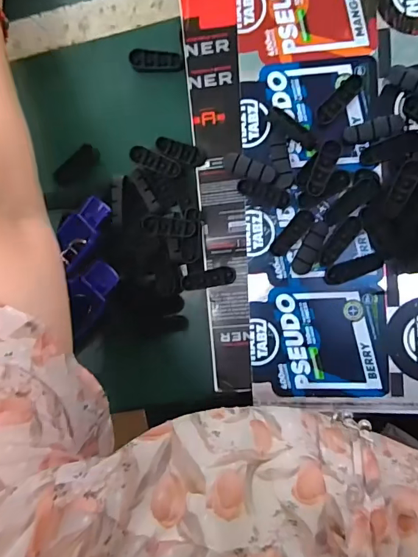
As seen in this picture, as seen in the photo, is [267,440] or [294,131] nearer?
[267,440]

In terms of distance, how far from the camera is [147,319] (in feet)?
1.313

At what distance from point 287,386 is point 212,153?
218mm

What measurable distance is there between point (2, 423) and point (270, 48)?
34.9 cm

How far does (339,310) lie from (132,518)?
0.232 m

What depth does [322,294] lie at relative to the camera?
37.0 centimetres

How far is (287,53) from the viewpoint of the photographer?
14.44 inches

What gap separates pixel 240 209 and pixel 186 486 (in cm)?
23.0

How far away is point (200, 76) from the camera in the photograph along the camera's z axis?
377 millimetres

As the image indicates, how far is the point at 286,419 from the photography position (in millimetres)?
312

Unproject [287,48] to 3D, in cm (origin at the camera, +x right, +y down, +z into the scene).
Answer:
(6.7, -19.8, 36.6)

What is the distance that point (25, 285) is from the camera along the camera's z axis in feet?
0.881

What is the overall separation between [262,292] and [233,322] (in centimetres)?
3.8

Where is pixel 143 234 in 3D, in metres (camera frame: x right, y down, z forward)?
(-0.059, -0.039, 0.385)

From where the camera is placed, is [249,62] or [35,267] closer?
[35,267]

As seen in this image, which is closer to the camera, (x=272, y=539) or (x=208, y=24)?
(x=272, y=539)

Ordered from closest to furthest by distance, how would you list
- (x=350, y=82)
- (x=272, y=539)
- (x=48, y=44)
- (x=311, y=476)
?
(x=272, y=539), (x=311, y=476), (x=350, y=82), (x=48, y=44)

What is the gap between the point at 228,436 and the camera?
285 mm

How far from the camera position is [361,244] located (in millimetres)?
365

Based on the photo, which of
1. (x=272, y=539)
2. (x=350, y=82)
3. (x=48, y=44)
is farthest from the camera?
(x=48, y=44)

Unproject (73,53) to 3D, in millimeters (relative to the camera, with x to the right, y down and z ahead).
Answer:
(-131, -218, 412)

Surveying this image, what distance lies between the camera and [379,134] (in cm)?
35.2

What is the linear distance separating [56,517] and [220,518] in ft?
0.276
